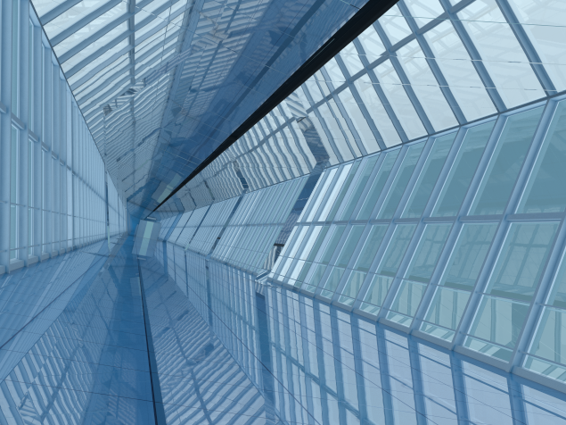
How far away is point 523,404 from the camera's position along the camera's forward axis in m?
7.84

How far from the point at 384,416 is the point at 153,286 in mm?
9477

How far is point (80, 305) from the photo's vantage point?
918 cm

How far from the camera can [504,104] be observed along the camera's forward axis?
14.2 m

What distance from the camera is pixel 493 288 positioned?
113 feet

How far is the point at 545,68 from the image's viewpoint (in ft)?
35.1

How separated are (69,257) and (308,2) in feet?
41.4

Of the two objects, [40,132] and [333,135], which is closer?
[40,132]

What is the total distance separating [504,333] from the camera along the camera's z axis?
34.5 metres

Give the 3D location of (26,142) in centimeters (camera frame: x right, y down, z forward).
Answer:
(-445, -125, 1362)

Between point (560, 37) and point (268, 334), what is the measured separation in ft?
16.7

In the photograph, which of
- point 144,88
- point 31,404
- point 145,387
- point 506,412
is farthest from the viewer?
point 144,88

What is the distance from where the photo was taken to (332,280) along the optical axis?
37.3 m

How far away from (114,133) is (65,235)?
950 centimetres

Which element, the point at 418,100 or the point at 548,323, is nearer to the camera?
the point at 418,100

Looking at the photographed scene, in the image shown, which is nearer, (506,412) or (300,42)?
(506,412)

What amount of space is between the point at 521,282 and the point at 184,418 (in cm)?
3277

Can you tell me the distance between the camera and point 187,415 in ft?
15.2

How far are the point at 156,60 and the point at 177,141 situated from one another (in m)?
10.6

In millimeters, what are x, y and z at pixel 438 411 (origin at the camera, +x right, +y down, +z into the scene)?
(1229, 1499, 6429)

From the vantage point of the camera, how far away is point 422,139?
19799 millimetres

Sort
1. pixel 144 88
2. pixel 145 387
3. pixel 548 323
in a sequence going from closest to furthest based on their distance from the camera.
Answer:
pixel 145 387 → pixel 144 88 → pixel 548 323

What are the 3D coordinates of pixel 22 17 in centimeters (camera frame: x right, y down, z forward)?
(-471, -348, 1360)
